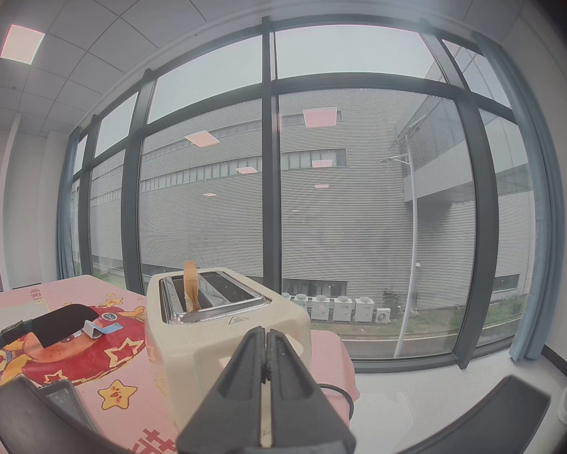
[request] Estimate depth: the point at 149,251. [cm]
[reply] The point at 149,251 has a depth from the camera of 142.5 centimetres.
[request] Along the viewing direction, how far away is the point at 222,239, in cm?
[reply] Relative to the camera, the point at 222,239 sits at a depth of 123.3 centimetres.
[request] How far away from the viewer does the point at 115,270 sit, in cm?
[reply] The point at 115,270 lies at roughly 154.4 centimetres from the camera.
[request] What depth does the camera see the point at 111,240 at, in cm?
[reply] From the lens, the point at 111,240 is about 154.9 centimetres away.
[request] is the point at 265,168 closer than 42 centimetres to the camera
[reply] no
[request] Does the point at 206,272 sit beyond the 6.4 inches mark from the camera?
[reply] yes
